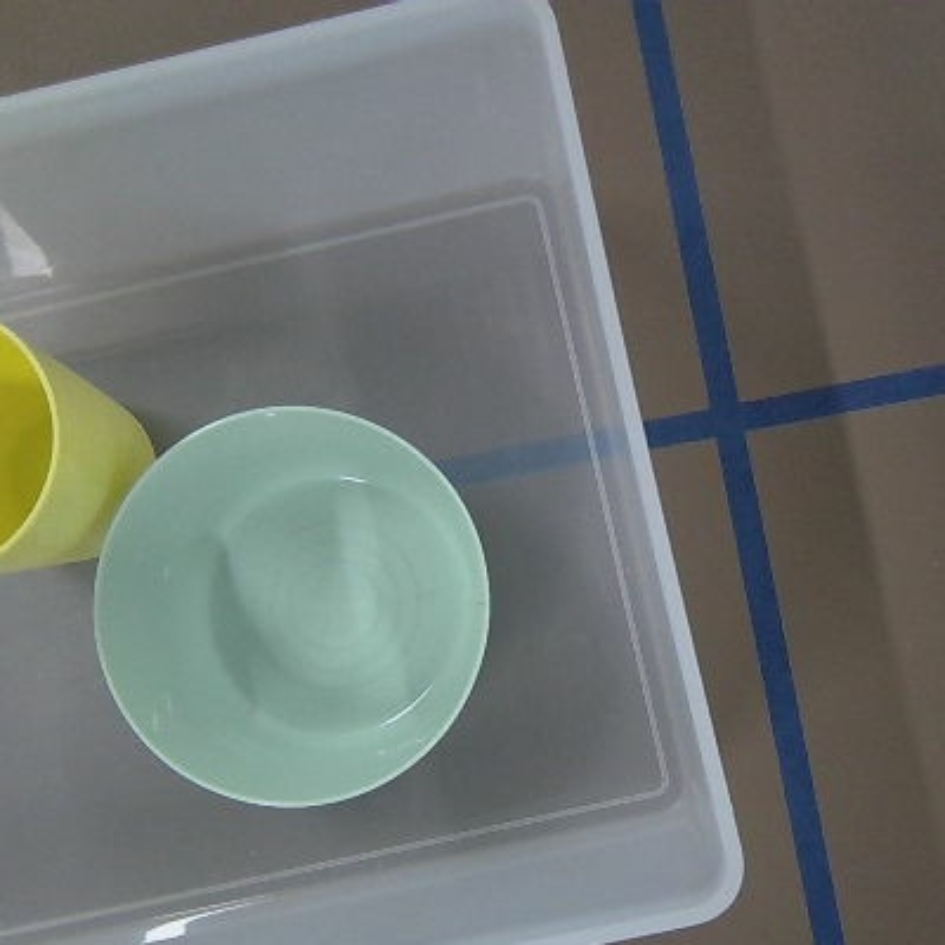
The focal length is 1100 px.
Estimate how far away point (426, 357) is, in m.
0.38
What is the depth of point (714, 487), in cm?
37.0
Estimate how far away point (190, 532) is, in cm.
35.6
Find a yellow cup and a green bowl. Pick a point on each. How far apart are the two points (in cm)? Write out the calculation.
Yellow cup: at (1, 461), depth ≈ 36.3 cm
Green bowl: at (289, 601), depth ≈ 37.1 cm
Difference in the image plane ≈ 10.4 cm
Depth difference = 37.1 − 36.3 = 0.8 cm
Total distance = √(difference in the image plane² + depth difference²) = √(10.4² + 0.8²) = 10.4 cm
